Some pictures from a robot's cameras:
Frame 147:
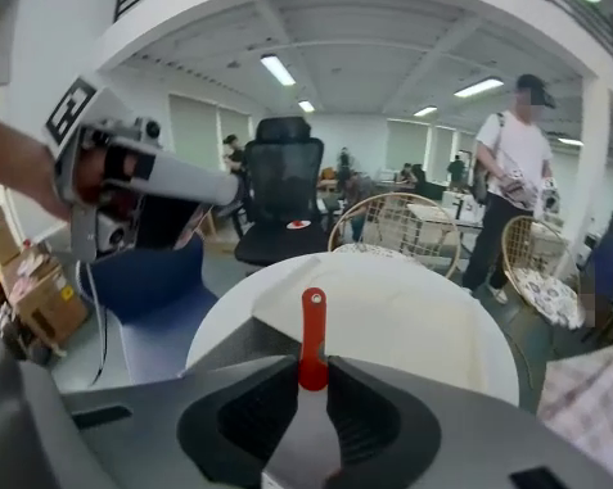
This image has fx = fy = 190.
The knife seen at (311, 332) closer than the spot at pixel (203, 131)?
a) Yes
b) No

a

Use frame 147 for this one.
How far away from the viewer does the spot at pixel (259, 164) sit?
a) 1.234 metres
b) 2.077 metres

a

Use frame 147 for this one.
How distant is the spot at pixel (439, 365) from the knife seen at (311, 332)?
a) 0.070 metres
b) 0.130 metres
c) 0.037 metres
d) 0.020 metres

b

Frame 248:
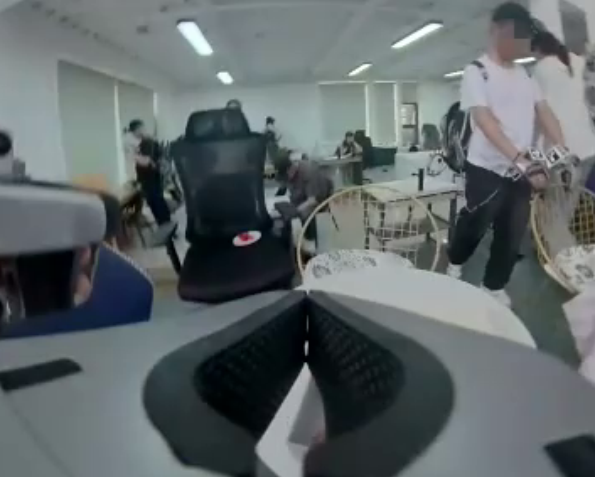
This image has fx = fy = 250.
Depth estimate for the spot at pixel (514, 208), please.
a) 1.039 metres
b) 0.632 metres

a

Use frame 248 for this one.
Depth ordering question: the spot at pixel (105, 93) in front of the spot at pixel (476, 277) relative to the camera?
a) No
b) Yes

a

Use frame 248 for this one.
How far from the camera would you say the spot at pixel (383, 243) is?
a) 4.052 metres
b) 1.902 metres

b

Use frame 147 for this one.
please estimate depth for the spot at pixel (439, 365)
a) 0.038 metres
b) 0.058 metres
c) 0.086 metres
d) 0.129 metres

d

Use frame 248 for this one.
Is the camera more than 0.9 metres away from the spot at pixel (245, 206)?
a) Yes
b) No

a

